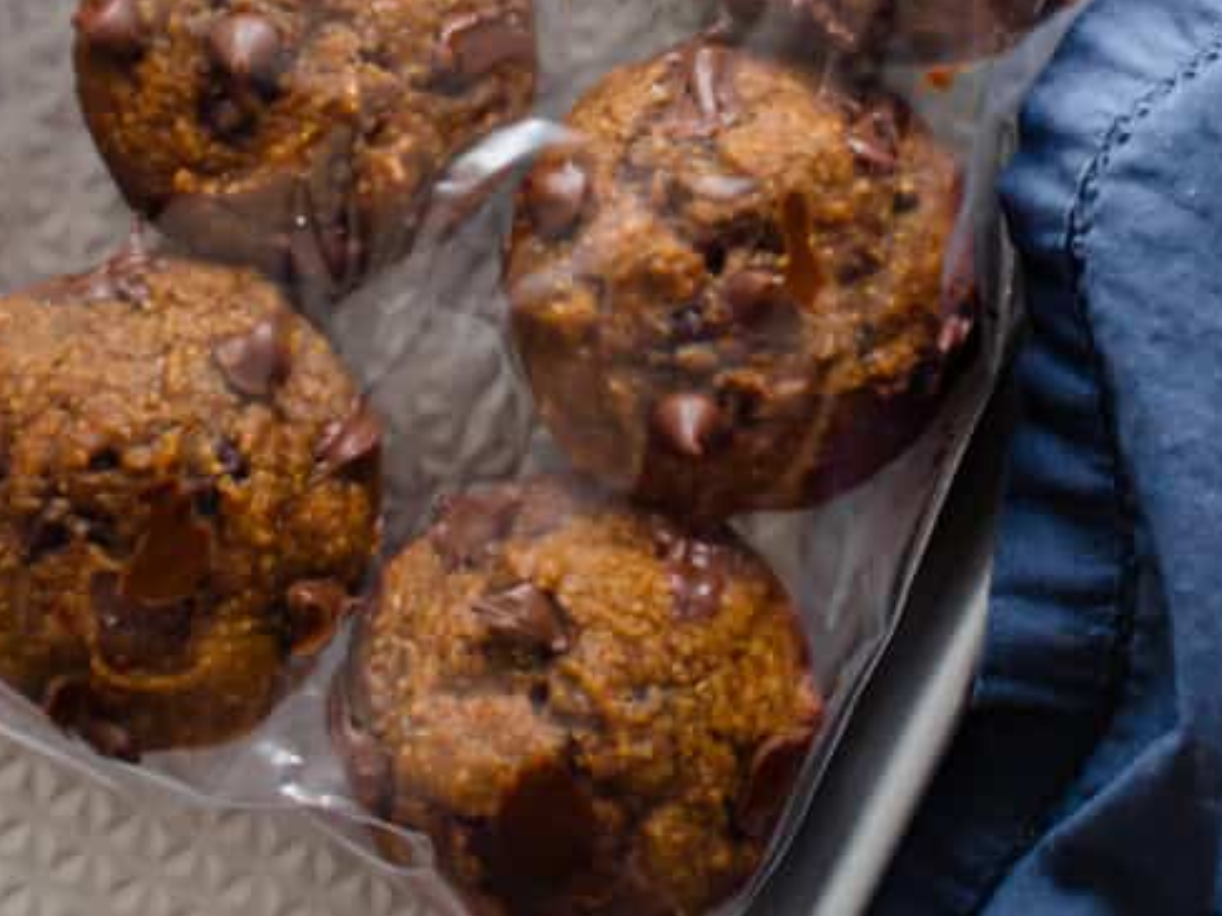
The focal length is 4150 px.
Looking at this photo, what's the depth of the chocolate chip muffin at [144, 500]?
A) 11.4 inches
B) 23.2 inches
B
